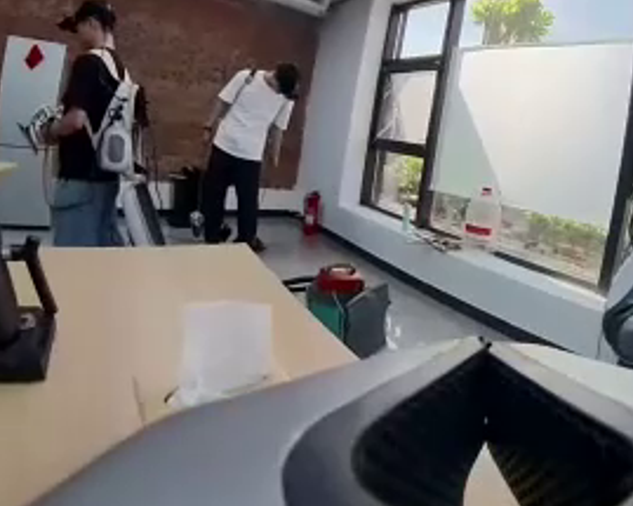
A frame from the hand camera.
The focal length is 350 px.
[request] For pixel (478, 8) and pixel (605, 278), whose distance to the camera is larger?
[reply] pixel (478, 8)
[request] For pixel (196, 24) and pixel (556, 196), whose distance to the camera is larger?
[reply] pixel (196, 24)
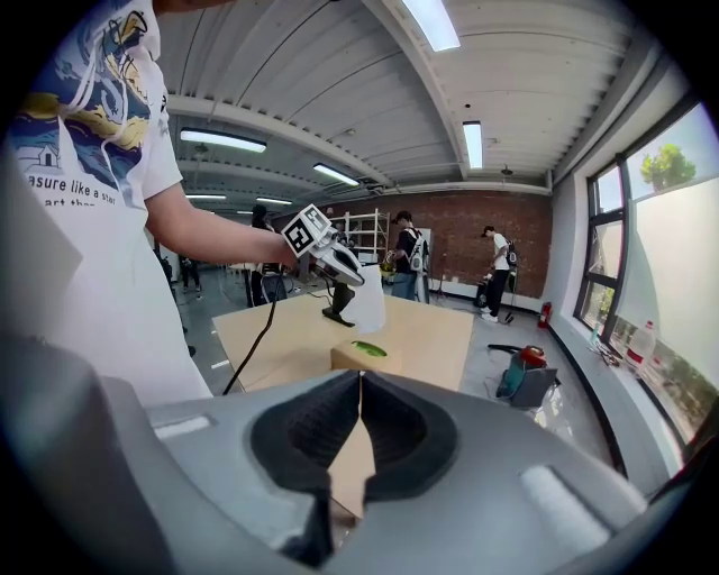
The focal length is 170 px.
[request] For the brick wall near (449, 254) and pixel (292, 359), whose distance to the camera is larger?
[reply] the brick wall near (449, 254)
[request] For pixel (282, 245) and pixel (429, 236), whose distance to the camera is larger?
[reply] pixel (429, 236)
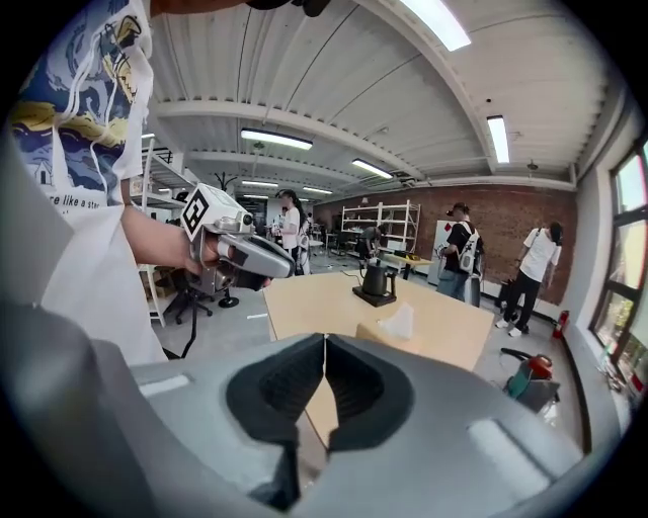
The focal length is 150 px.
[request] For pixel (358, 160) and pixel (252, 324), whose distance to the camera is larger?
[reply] pixel (358, 160)
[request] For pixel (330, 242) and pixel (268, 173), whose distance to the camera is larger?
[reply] pixel (330, 242)
